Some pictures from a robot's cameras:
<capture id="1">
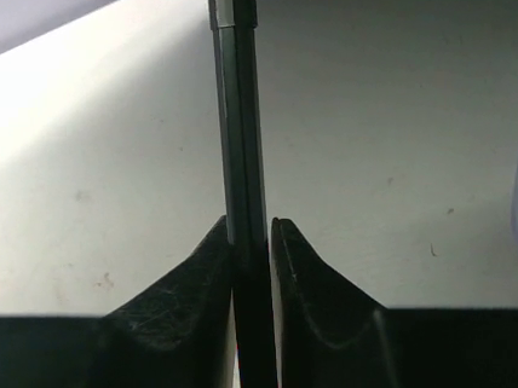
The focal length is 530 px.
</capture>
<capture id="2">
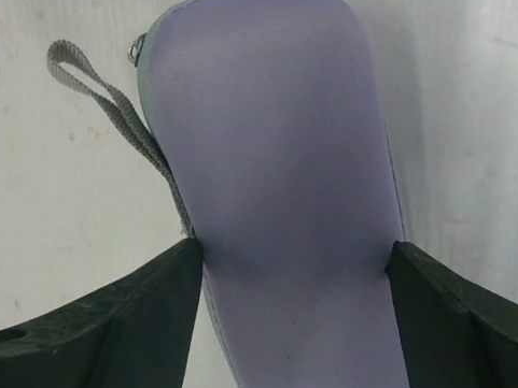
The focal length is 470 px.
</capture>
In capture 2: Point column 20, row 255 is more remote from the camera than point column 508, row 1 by 11 cm.
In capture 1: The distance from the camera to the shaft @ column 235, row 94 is 11 cm.
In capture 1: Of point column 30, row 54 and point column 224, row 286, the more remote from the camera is point column 30, row 54.
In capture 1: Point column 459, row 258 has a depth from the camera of 32 cm.
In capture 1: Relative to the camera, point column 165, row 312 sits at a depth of 8 cm.
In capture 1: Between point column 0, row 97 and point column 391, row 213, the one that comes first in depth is point column 391, row 213.
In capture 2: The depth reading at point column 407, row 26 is 16 cm.
